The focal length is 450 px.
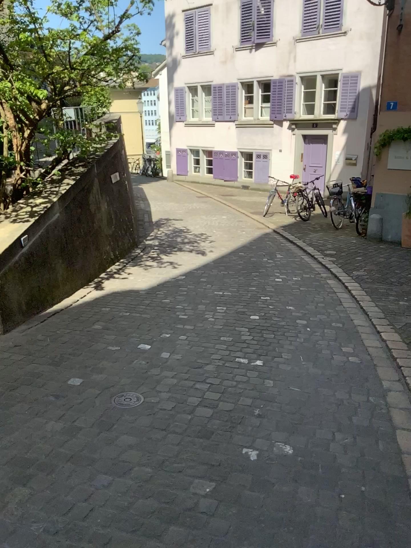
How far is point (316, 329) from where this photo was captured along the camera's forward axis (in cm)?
413

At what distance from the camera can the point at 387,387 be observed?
3.04 m

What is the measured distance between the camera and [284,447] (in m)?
2.31

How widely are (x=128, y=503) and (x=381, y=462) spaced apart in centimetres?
123

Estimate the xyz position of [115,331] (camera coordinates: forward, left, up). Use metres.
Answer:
(3.84, 0.77, -0.50)

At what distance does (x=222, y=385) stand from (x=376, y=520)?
51.5 inches

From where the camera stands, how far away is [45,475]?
2.03 meters

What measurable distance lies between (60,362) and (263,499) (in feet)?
5.97

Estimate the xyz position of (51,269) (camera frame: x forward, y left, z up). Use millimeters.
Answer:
(4484, 1529, 26)

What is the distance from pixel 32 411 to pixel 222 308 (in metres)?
2.40

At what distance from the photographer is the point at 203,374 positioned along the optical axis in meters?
3.12

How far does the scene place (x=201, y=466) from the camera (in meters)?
2.13

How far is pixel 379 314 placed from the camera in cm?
459

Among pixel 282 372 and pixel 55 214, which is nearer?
pixel 282 372

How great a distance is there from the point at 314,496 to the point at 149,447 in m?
0.81

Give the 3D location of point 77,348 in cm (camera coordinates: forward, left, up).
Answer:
(344, 98, -58)

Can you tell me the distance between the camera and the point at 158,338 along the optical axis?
3756 mm

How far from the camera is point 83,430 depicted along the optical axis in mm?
2381

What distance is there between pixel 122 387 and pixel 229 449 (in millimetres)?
890
